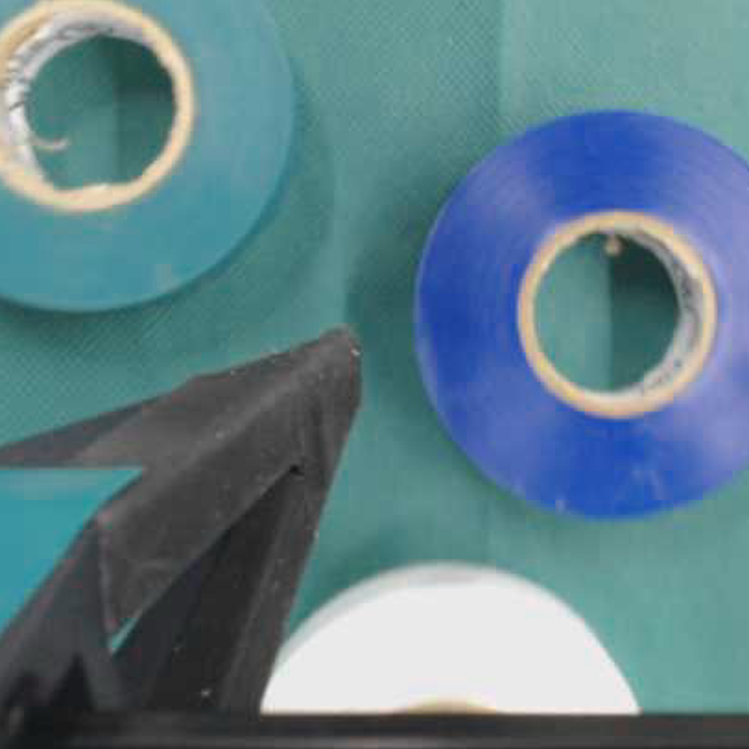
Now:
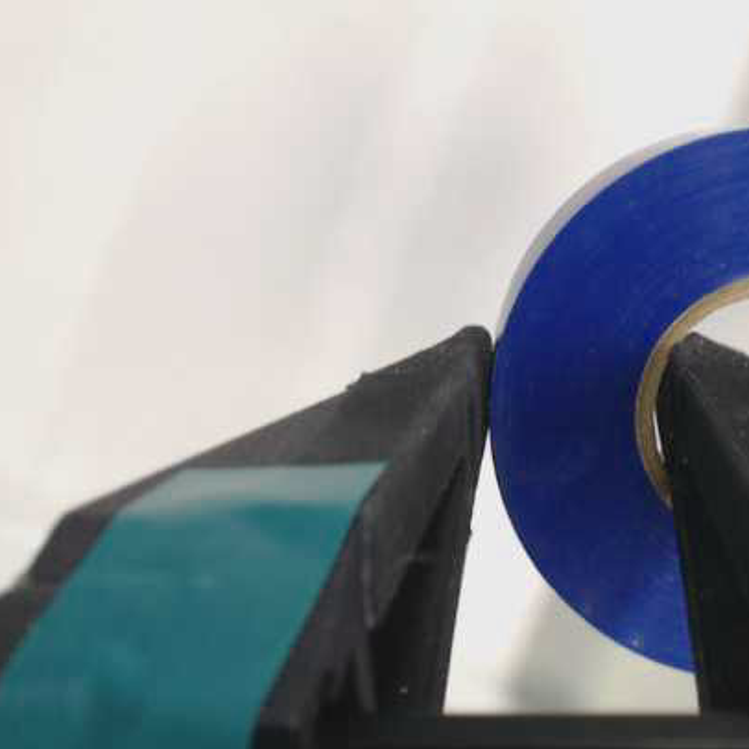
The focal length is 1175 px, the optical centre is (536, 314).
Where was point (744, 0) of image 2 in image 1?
out of view
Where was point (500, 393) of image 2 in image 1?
moved
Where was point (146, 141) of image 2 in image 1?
out of view
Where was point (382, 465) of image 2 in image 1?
on the gripper
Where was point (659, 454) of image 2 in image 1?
moved
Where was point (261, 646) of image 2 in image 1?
on the gripper
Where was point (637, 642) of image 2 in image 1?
moved
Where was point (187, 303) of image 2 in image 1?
out of view
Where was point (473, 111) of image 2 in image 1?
out of view
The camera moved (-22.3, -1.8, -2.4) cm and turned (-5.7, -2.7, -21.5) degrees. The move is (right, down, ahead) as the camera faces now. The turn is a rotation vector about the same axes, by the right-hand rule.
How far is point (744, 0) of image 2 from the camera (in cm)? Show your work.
Match in image 1: out of view, so can't triangulate
Estimated depth ≈ 23.1 cm
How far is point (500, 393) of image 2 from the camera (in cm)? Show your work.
Match in image 1: it moved, so can't triangulate
Estimated depth ≈ 13.7 cm
